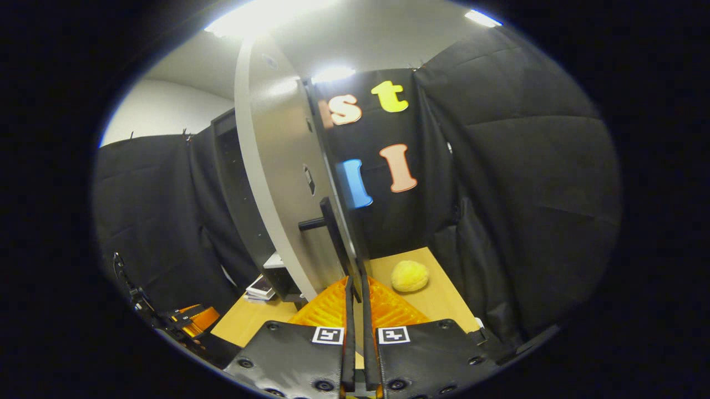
Q1. I'm checking: the spot at pixel (241, 274) further than 40 cm from the camera? Return a boolean.
A1. True

Q2. Distance of the spot at pixel (425, 283) from the lens, in centimetres?
A2. 64

Q3. Could you tell me how far apart the spot at pixel (366, 213) and the spot at pixel (305, 274) really are, in centimetres?
A3. 90

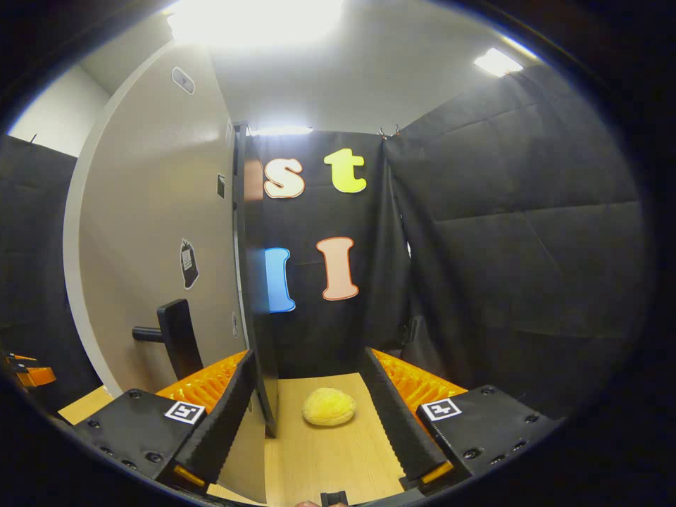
Q4. I'm checking: the spot at pixel (289, 179) further than 200 cm from the camera? Return a boolean.
A4. False

Q5. Distance of the yellow soft ball at (329, 407) from the lens, in centimetres?
A5. 52

Q6. Could you tell me how far apart the spot at pixel (289, 179) and the yellow soft ball at (329, 407) really are, in centimetres?
A6. 102

